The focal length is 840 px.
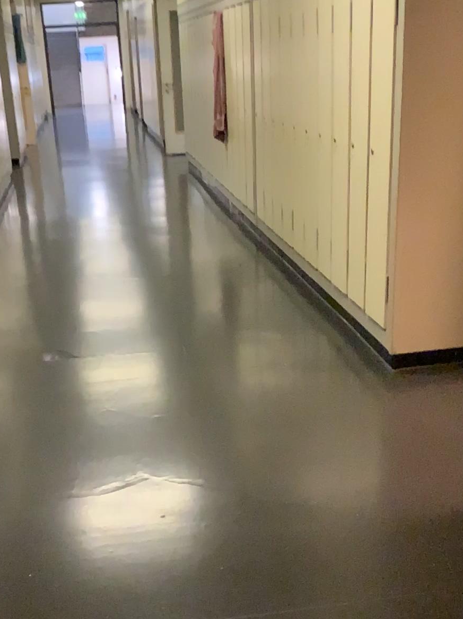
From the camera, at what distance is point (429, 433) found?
3.32m

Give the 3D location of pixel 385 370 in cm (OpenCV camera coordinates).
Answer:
(72, 28, 399)

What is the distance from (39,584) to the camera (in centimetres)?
243

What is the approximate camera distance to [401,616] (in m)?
2.24

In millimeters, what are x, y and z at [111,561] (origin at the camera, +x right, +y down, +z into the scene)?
(-371, 776, 2546)

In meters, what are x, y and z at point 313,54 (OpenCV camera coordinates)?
(0.45, -1.40, 4.82)

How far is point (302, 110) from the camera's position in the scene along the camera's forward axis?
16.7ft

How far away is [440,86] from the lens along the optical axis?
12.0 ft

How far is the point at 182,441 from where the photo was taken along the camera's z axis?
3.35 metres

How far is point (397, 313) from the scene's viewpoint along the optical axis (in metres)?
3.91

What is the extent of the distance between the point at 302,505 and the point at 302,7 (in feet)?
10.4

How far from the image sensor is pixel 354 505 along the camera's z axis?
282 cm

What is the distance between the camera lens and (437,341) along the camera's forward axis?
3.96 meters

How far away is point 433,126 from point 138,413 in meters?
1.76
